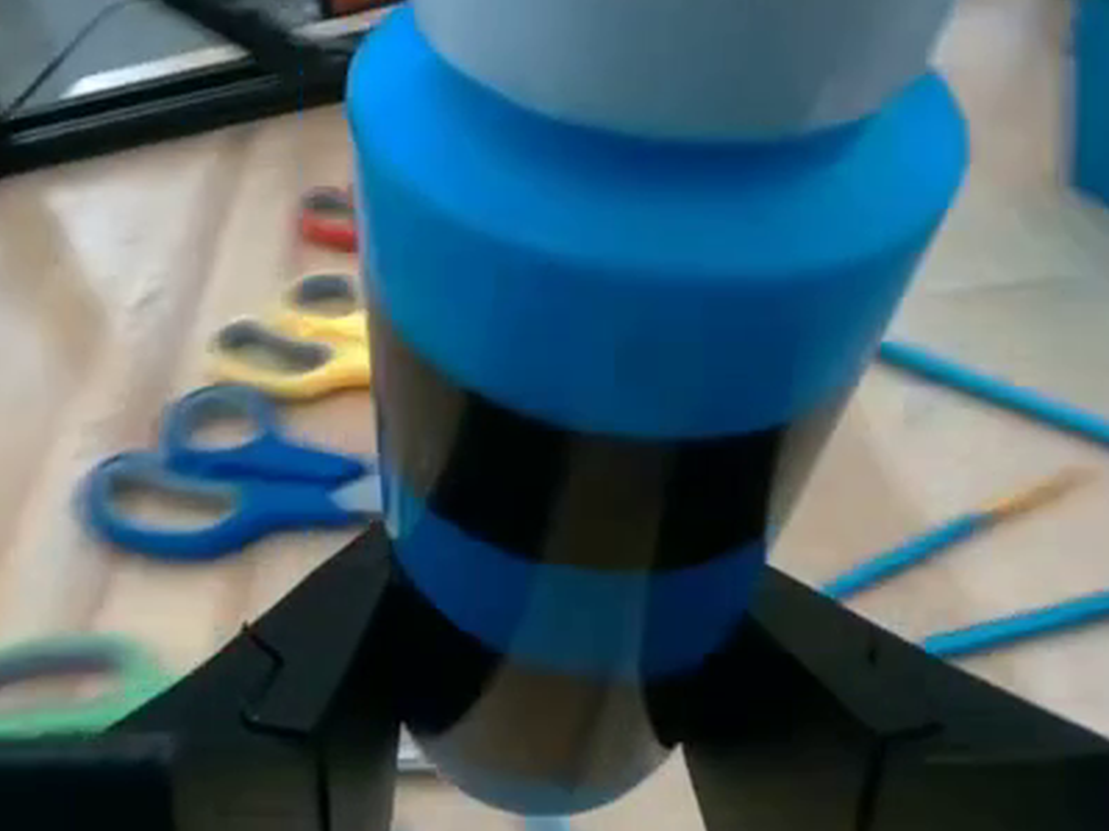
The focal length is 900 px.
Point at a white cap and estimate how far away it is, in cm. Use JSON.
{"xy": [668, 18], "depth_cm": 4.1}
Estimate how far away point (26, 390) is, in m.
0.381
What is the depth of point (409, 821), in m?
0.205
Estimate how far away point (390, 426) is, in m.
0.064
